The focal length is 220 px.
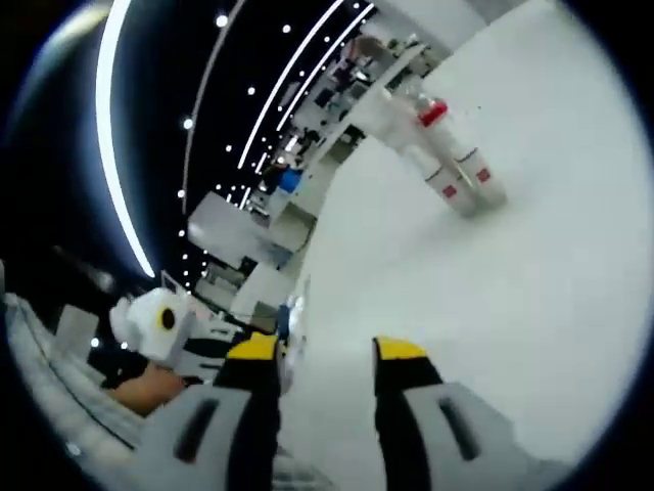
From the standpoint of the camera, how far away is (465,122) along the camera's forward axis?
0.302m

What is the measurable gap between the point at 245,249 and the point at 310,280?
4.226 metres

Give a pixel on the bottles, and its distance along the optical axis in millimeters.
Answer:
[450, 164], 190 millimeters

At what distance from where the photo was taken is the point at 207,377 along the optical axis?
155 mm

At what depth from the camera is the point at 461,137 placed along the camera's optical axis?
158 millimetres

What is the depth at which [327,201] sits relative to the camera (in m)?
0.932

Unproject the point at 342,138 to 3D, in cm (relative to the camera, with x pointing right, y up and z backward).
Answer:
(25.3, 173.0, -321.6)

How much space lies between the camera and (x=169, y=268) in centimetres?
427.0

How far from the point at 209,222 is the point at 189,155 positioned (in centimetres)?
173.3

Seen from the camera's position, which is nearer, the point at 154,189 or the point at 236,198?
the point at 154,189

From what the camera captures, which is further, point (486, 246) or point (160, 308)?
point (486, 246)

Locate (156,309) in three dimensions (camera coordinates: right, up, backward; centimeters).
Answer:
(-16.1, -6.2, -14.8)

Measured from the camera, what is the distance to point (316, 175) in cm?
266.6

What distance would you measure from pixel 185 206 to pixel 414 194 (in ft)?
15.829

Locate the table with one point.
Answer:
(531, 266)

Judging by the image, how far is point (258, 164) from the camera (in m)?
5.664

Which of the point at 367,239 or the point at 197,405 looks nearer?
the point at 197,405

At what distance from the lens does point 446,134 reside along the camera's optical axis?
0.173 m

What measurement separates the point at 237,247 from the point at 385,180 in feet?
14.582
